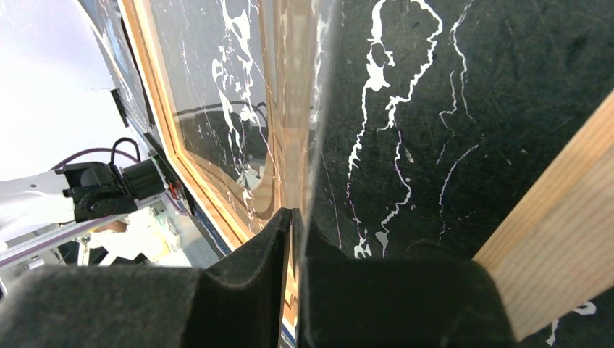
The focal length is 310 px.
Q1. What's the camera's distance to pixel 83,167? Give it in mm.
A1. 469 mm

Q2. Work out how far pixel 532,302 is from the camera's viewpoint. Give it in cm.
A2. 6.7 cm

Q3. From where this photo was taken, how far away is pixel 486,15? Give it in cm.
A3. 7.2 cm

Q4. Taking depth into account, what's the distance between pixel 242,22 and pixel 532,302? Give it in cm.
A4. 16.0 cm

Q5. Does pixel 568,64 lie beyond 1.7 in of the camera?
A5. yes

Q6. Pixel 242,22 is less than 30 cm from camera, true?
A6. yes

